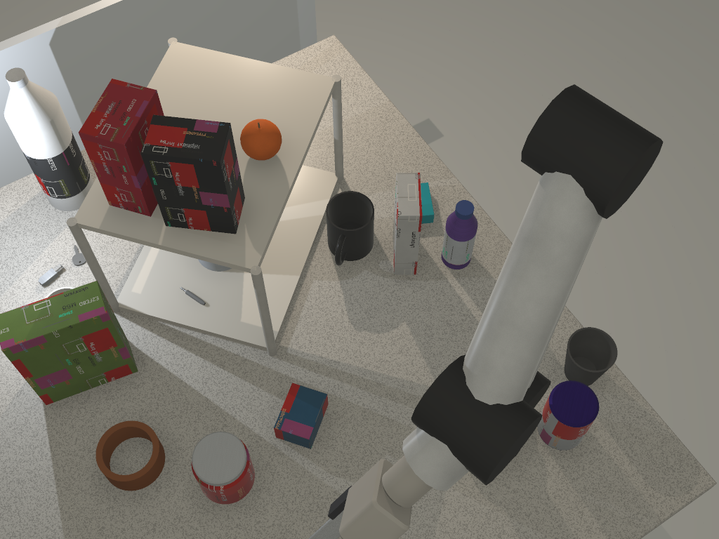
> What's the range from the camera to the jar at (222, 467)?
approx. 1.28 m
> If I drew a straight line from the mug at (350, 217) to the jar at (222, 467), how long would it be?
approx. 0.52 m
> In the actual world, the bottle at (459, 236) is how far from pixel (318, 413)?
approx. 0.37 m
> How much distance separates the camera from the mug at (350, 217)?
approx. 1.59 m
> Distance of the bottle at (459, 236) from camera < 3 m?
yes
> Which one is more distant from the lens: pixel (528, 176) or pixel (318, 413)?
pixel (528, 176)
> How far away does pixel (524, 315) sit from the point where this was shot?
approx. 0.79 m
